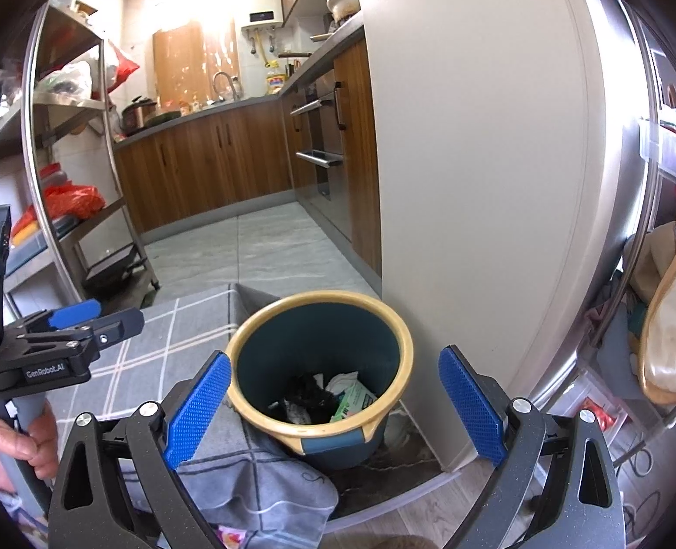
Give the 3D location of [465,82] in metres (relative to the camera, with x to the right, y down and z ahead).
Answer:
(0.110, -0.165, 0.167)

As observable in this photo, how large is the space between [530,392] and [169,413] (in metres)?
0.33

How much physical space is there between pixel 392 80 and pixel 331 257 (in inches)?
34.19

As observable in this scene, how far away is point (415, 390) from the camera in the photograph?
17.21 inches

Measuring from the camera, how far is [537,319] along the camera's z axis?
173 millimetres

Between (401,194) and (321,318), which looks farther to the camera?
(321,318)

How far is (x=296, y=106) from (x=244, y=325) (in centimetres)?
117.7

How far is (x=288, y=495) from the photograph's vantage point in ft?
0.90

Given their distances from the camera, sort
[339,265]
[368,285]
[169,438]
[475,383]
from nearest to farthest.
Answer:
[169,438] → [475,383] → [368,285] → [339,265]

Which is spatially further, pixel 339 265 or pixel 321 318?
pixel 339 265

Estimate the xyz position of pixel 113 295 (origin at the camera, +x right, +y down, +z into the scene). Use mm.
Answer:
(-919, 83, 810)

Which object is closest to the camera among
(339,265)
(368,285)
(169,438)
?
(169,438)

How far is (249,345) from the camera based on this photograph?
38.5 centimetres

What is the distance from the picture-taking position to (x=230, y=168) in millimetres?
1585

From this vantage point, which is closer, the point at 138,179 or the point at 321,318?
the point at 321,318

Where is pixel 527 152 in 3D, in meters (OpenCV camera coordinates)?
(0.137, -0.089, 0.143)

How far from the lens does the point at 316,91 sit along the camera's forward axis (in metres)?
0.81

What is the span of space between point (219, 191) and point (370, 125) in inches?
55.54

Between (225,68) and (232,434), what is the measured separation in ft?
8.21

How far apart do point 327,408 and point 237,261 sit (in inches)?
36.75

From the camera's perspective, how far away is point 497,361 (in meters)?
0.23

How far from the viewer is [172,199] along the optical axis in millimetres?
1528

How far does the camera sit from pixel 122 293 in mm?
820
